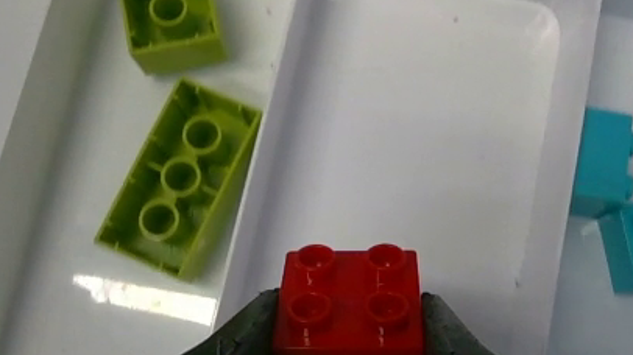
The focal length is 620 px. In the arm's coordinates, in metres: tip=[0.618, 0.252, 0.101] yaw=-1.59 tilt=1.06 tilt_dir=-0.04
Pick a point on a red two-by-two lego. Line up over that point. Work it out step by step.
Red two-by-two lego: at (350, 323)
Going straight down, the gripper lands at: (350, 307)
Offset right in the image ≈ 0.000 m
Offset up in the image ≈ -0.004 m
Image right, in the arm's axes = (cos(yaw), sin(yaw)) = (cos(-1.59), sin(-1.59)) = (-0.019, -1.000)
Image up, in the arm's axes = (-sin(yaw), cos(yaw)) = (1.000, -0.019)
Move = offset right × image right + offset up × image up = 0.000 × (-0.019, -1.000) + (-0.004) × (1.000, -0.019) = (-0.004, 0.000) m
New position = tip + move = (0.618, 0.252) + (-0.004, 0.000) = (0.614, 0.252) m
Distance to move = √((-0.004)² + 0.000²) = 0.004 m
Already lined up (within 0.02 m)? 0.004 < 0.02, so yes
